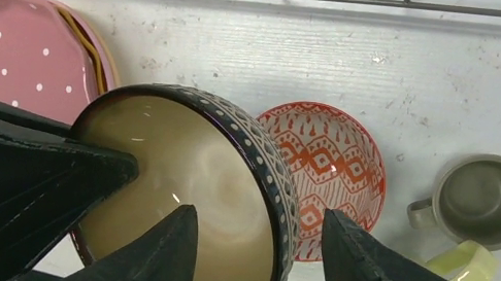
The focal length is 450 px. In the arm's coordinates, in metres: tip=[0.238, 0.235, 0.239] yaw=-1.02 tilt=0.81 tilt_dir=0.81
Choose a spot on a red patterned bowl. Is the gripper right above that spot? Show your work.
Red patterned bowl: pixel (326, 143)
Spot straight below the gripper: (261, 210)
Error right in the image ≈ -0.007 m, ignoring height (the point only appears right of the landing spot because of the viewpoint)
Error up in the image ≈ 0.010 m
Image right, in the arm's axes = (cos(yaw), sin(yaw)) = (cos(-1.02), sin(-1.02)) = (0.523, -0.852)
Image up, in the arm's axes = (-sin(yaw), cos(yaw)) = (0.852, 0.523)
Move = error right × image right + error up × image up = -0.007 × (0.523, -0.852) + 0.010 × (0.852, 0.523) = (0.005, 0.011) m
Target = tip + move = (0.238, 0.235) + (0.005, 0.011) = (0.243, 0.246) m
Distance to move = √(0.005² + 0.011²) = 0.012 m
Lined up (within 0.02 m)? 0.012 < 0.02, so yes
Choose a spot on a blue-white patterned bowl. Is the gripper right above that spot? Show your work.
Blue-white patterned bowl: pixel (213, 167)
Spot straight below the gripper: (261, 210)
Error right in the image ≈ -0.041 m
Error up in the image ≈ 0.008 m
Image right, in the arm's axes = (cos(yaw), sin(yaw)) = (cos(-1.02), sin(-1.02)) = (0.523, -0.852)
Image up, in the arm's axes = (-sin(yaw), cos(yaw)) = (0.852, 0.523)
Move = error right × image right + error up × image up = -0.041 × (0.523, -0.852) + 0.008 × (0.852, 0.523) = (-0.015, 0.039) m
Target = tip + move = (0.238, 0.235) + (-0.015, 0.039) = (0.223, 0.274) m
Distance to move = √((-0.015)² + 0.039²) = 0.042 m
Lined up (within 0.02 m)? 0.042 ≥ 0.02, so no
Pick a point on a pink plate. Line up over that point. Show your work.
Pink plate: pixel (4, 46)
Spot straight below the gripper: (261, 210)
Error right in the image ≈ -0.286 m
Error up in the image ≈ 0.095 m
Image right, in the arm's axes = (cos(yaw), sin(yaw)) = (cos(-1.02), sin(-1.02)) = (0.523, -0.852)
Image up, in the arm's axes = (-sin(yaw), cos(yaw)) = (0.852, 0.523)
Move = error right × image right + error up × image up = -0.286 × (0.523, -0.852) + 0.095 × (0.852, 0.523) = (-0.069, 0.293) m
Target = tip + move = (0.238, 0.235) + (-0.069, 0.293) = (0.169, 0.528) m
Distance to move = √((-0.069)² + 0.293²) = 0.301 m
Lined up before the move (within 0.02 m)? 0.301 ≥ 0.02, so no
